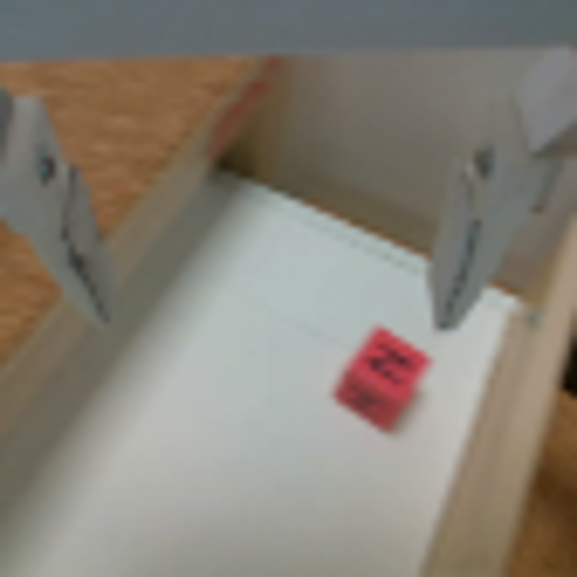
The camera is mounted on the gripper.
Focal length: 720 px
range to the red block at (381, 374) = 36.9 centimeters
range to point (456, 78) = 44.2 centimeters
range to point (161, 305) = 40.9 centimeters
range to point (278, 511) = 34.8 centimeters
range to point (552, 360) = 33.9 centimeters
